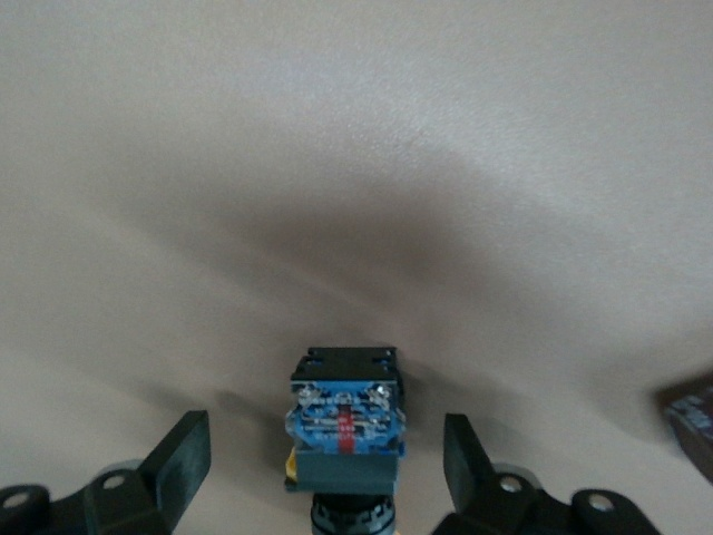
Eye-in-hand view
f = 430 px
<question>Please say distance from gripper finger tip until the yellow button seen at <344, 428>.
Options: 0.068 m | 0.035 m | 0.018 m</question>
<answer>0.035 m</answer>
